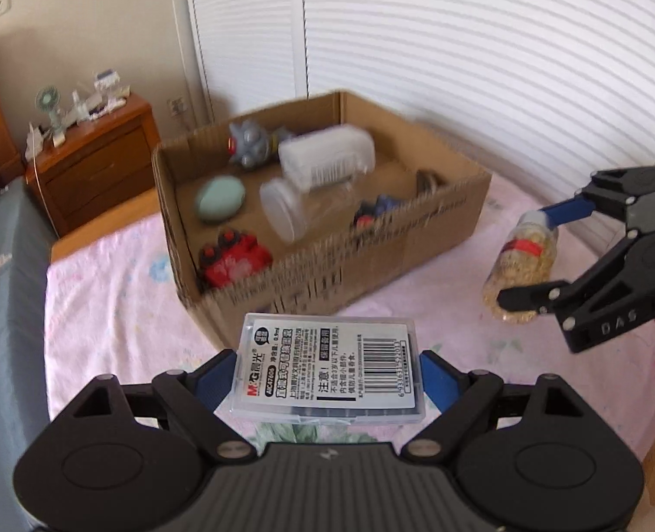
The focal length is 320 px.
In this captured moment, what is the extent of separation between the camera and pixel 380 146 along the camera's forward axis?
0.365m

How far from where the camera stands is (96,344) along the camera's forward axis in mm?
231

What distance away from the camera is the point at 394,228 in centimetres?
21.2

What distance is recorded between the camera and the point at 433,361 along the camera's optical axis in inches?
4.99

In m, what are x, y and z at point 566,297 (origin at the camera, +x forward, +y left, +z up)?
(0.134, -0.125, -0.015)

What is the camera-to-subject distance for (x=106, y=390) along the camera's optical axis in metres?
0.074

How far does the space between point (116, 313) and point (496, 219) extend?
0.394 metres

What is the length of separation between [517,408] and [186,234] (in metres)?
0.298

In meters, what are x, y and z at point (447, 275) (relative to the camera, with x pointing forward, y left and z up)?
(0.268, -0.104, -0.008)

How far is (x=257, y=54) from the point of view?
0.825m

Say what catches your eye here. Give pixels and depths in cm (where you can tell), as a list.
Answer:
- cardboard box (332, 286): 22.1 cm
- flat clear plastic case (324, 355)
- red toy (232, 262): 22.8 cm
- bottle (523, 264): 18.8 cm

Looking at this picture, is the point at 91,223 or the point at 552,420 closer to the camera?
the point at 552,420

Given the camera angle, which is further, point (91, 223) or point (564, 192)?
point (564, 192)

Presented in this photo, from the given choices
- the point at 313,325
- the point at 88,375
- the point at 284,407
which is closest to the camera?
the point at 284,407

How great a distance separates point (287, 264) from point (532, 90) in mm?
458

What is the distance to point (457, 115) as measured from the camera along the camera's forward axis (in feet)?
1.612

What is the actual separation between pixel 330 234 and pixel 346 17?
53.5 centimetres

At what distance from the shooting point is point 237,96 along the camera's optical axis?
1.064 m
